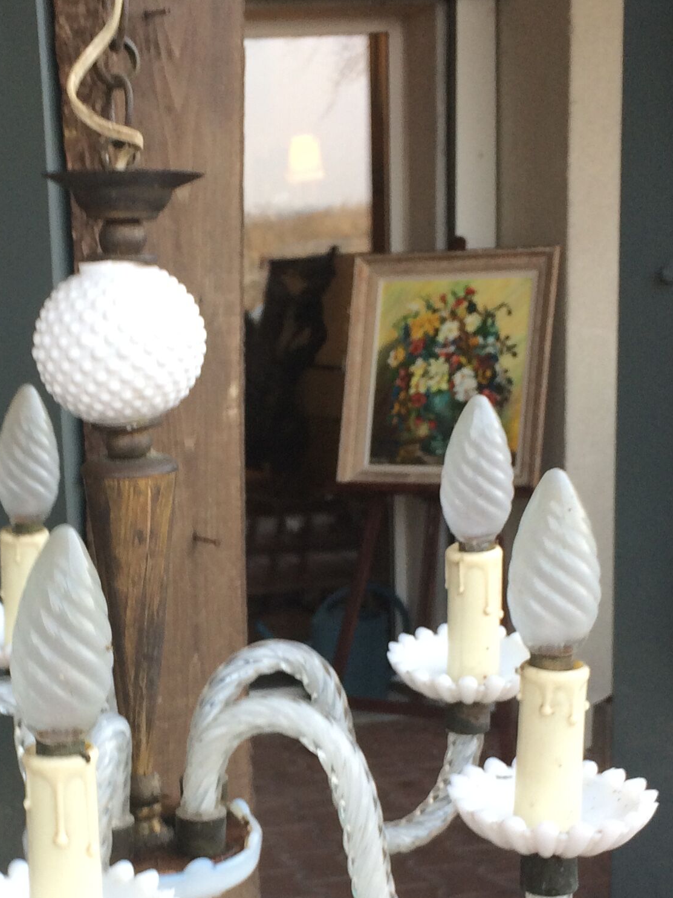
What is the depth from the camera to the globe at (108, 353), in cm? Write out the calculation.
Edges: (32, 343), (205, 343)
Actual span parallel to the image plane ≈ 7.4 cm
Span in the image = 205 - 32 = 173 px
Focal length ≈ 1650 px
Distance from the camera = focal length · actual span / span in the image = 1650 · 7.4 / 173 = 70.6 cm
